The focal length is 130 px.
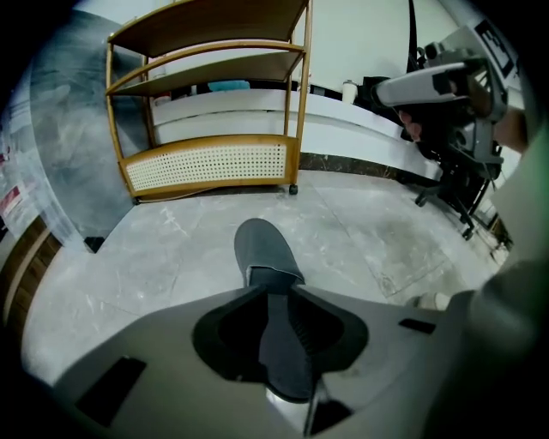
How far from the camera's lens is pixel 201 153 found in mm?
333

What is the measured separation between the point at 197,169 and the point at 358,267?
515 mm

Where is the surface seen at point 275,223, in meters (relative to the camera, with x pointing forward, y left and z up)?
(0.344, 0.000, -0.010)

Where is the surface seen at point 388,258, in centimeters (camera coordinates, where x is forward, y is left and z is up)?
(26.0, -28.4, -9.9)

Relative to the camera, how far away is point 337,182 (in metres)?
0.61

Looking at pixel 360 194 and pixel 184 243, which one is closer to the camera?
pixel 184 243

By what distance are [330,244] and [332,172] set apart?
0.59 metres

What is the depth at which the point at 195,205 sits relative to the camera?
39.5 centimetres

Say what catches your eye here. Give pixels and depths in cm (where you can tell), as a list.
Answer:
- wooden shelf rack (215, 162): 35.7 cm
- slipper (263, 248)

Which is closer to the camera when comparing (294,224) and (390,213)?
(294,224)

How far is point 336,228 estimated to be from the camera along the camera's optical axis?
340mm

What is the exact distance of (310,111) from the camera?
0.51 meters

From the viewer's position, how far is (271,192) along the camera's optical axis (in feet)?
1.56

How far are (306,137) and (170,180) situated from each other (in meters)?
0.65

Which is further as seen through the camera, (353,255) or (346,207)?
(346,207)

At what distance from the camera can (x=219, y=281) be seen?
0.21m

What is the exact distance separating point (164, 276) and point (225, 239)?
0.16m

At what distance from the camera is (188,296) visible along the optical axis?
18.5 centimetres
